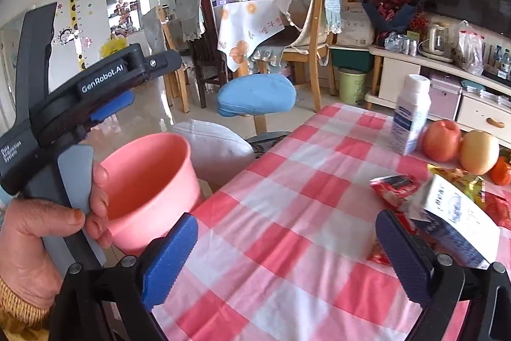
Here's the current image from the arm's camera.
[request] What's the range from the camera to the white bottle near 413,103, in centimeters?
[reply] 30.0
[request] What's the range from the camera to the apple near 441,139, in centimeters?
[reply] 30.4
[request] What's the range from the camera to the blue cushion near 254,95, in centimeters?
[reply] 69.2
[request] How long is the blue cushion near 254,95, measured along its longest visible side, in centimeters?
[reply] 25.8
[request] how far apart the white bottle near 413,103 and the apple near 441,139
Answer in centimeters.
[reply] 8.1
